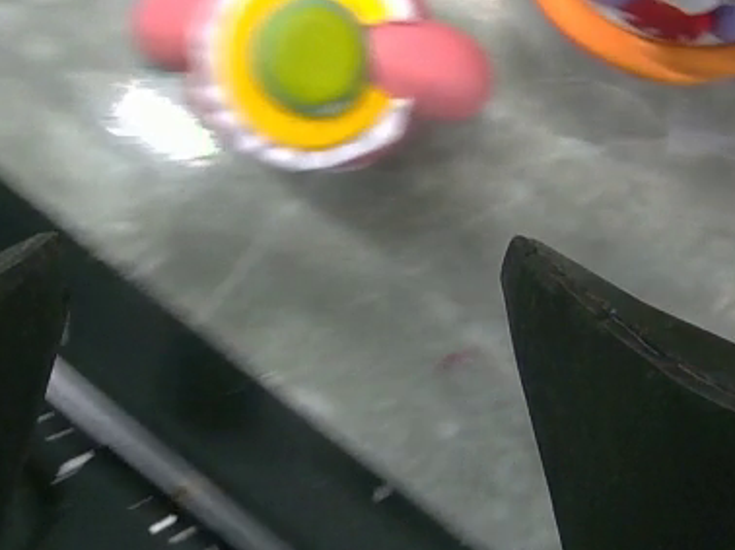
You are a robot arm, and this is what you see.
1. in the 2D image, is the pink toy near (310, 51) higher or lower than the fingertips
higher
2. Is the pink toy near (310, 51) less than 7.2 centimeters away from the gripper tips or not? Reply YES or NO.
YES
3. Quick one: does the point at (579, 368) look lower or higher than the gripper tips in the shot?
lower
